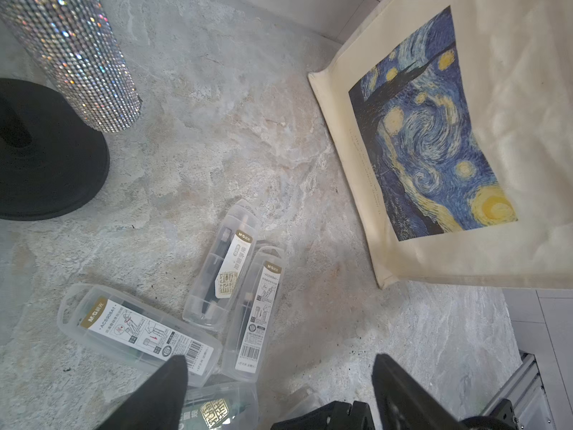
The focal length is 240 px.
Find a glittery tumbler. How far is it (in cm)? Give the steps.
Position in the image: (71, 63)
Opposite edges: (46, 73), (109, 23)
Span in the image = sqrt((109 - 46)^2 + (73 - 23)^2) = 80 px
True span: about 3.9 cm
Distance = focal length * true span / span in the image = 240 * 3.9 / 80 = 11.7 cm
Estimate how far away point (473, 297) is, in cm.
53.1
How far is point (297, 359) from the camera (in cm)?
29.2
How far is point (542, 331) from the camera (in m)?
0.595
